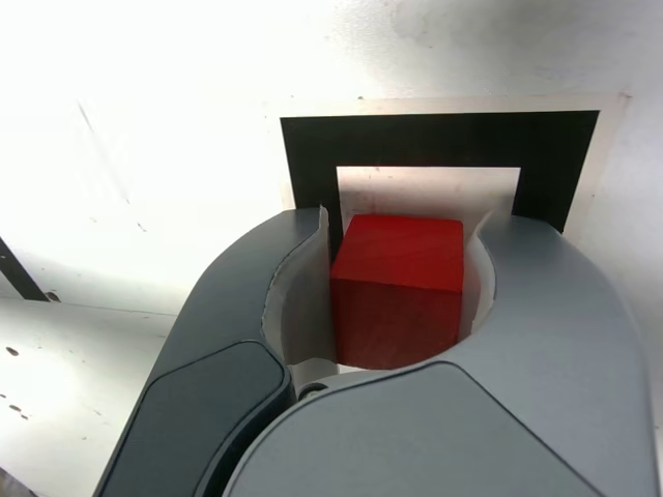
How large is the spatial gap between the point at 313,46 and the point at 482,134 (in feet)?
0.193

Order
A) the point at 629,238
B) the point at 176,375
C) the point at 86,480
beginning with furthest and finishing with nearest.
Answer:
the point at 86,480 → the point at 629,238 → the point at 176,375

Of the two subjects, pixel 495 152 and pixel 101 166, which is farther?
pixel 101 166

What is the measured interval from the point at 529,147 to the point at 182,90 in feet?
0.382

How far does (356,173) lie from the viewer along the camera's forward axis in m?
0.145

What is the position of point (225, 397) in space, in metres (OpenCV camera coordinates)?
(-0.017, 0.024, 0.066)

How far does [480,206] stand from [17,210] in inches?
8.43

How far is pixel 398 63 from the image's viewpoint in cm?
11.9

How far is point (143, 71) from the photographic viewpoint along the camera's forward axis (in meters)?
0.138

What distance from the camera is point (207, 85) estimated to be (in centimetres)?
13.6

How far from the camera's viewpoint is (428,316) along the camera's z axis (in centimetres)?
12.0

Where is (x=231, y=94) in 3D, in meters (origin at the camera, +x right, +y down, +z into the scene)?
(-0.033, -0.052, 0.136)

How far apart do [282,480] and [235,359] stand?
2.5 cm

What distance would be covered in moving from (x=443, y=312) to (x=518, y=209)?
51 mm

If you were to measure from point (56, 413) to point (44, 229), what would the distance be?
24.5cm

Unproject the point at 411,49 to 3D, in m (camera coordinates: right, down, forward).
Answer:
(0.024, -0.058, 0.116)

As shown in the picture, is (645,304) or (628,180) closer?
(628,180)

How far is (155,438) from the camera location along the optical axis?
0.203ft

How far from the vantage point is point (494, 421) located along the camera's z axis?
54mm

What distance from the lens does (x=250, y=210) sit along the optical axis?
0.166 m

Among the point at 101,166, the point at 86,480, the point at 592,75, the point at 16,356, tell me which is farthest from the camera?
the point at 86,480

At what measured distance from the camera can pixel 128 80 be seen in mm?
141

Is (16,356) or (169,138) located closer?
(169,138)
